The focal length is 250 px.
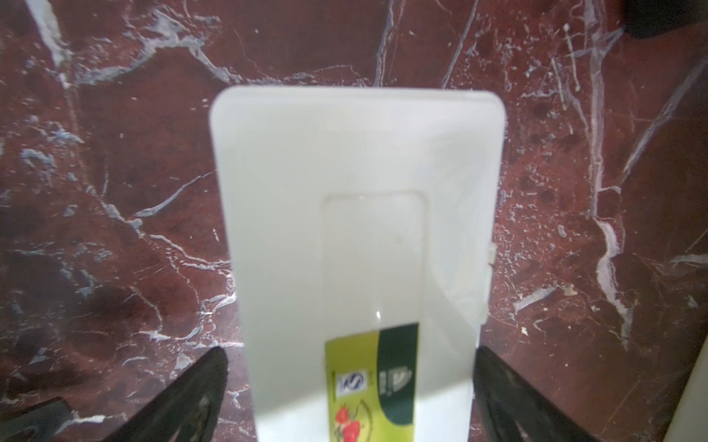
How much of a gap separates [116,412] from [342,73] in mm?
274

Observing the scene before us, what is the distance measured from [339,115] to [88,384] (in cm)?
25.3

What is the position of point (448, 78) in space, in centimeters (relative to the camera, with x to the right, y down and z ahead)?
(6.0, -7.8, 14.8)

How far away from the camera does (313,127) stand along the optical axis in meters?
0.067

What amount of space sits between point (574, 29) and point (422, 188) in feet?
0.534

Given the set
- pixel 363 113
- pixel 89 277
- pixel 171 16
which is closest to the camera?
pixel 363 113

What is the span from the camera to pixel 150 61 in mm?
136

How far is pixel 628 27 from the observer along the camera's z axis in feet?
0.476

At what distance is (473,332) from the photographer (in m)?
0.087

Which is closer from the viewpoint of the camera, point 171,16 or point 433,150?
point 433,150

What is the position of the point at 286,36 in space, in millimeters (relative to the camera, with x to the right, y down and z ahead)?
(-34, -94, 137)

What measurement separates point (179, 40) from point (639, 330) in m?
0.376

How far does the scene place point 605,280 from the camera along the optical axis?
18.7 centimetres

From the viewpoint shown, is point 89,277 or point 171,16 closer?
point 171,16

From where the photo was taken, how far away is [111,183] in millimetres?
148

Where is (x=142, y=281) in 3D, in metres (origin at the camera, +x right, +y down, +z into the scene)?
(-0.135, 0.039, 0.163)

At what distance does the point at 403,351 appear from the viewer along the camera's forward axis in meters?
0.081

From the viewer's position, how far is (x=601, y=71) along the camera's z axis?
15.2cm

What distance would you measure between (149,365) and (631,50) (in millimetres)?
369

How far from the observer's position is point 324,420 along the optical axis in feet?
0.265

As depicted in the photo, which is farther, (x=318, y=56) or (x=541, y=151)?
(x=541, y=151)

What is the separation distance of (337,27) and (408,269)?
131 mm

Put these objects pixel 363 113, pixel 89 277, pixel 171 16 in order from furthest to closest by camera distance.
1. pixel 89 277
2. pixel 171 16
3. pixel 363 113
